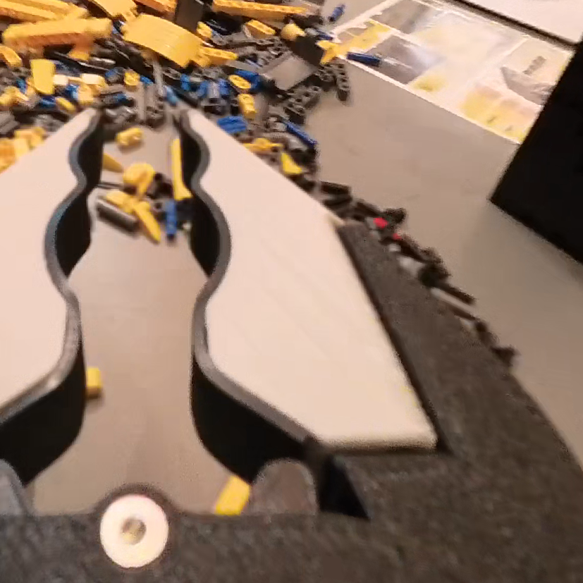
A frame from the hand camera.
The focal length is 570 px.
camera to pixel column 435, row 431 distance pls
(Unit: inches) Roughly 3.0 inches from the viewpoint.
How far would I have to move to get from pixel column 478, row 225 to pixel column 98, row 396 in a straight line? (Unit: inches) About 8.0 inches, straight-line.
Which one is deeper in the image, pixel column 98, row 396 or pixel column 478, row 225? Pixel column 478, row 225, I'd say.
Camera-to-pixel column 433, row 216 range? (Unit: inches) 12.3 inches.
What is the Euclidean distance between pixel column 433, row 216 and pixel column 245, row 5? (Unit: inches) My estimate is 8.3 inches.
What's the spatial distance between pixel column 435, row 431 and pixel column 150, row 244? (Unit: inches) 8.4 inches
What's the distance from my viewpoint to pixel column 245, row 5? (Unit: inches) Depth: 15.3 inches.
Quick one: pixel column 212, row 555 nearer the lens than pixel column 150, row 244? yes
